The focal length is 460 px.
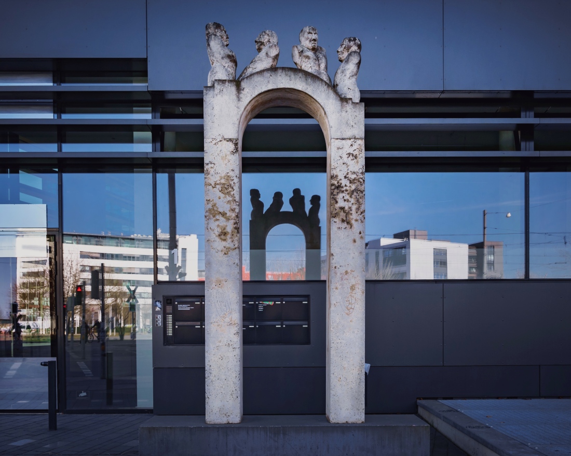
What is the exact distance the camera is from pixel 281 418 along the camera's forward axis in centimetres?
521

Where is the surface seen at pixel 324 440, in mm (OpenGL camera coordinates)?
(400, -2203, -4797)

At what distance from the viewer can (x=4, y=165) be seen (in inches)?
315

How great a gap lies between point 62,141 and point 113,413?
4.71 metres

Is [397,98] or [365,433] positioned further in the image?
[397,98]

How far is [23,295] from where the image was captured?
808 centimetres

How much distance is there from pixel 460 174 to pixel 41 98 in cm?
728

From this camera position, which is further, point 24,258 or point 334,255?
point 24,258

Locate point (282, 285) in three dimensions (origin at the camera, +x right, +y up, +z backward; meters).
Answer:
(-0.05, -0.95, -7.62)

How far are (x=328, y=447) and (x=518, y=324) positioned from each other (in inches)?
177

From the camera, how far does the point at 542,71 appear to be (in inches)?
300

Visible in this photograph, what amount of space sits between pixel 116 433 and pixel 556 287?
23.9 feet

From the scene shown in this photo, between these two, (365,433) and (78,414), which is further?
(78,414)

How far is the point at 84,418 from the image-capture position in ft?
24.4

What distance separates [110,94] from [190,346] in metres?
4.39

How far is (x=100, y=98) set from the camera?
789cm

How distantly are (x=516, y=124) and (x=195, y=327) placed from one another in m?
6.22

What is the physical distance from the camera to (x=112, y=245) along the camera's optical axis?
7.91 meters

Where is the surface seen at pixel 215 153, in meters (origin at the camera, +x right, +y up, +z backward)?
(-0.76, 0.81, -5.06)

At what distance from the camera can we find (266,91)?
16.7 feet

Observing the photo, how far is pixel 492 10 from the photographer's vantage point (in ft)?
25.1
